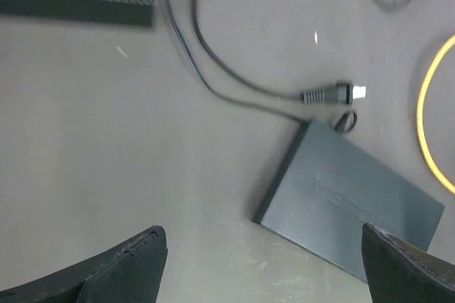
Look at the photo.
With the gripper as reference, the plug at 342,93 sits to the right.
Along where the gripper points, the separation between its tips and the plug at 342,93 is 171 millimetres.
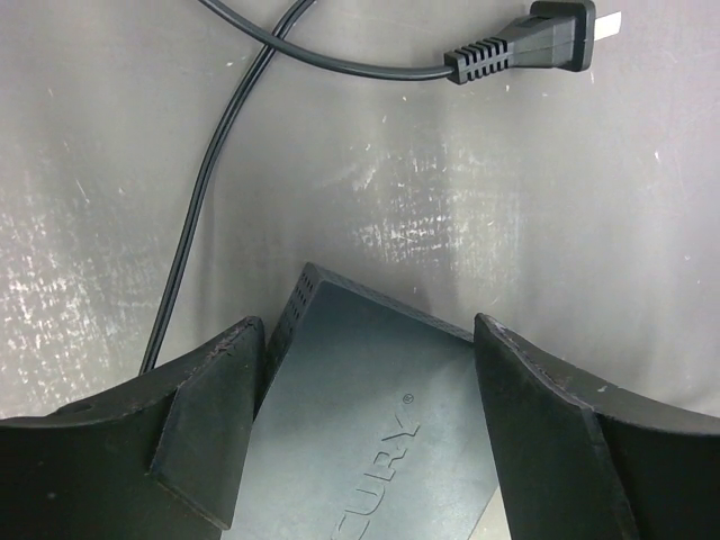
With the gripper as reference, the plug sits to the right.
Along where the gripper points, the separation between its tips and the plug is 58 millimetres.
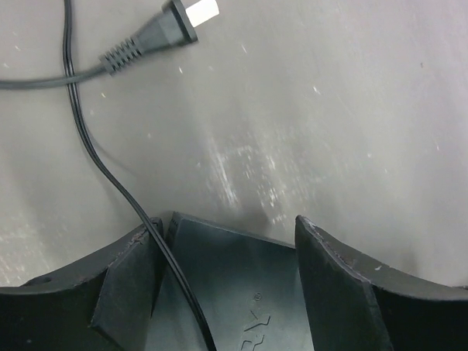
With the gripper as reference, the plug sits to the left.
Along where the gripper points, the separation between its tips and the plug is 50 millimetres.
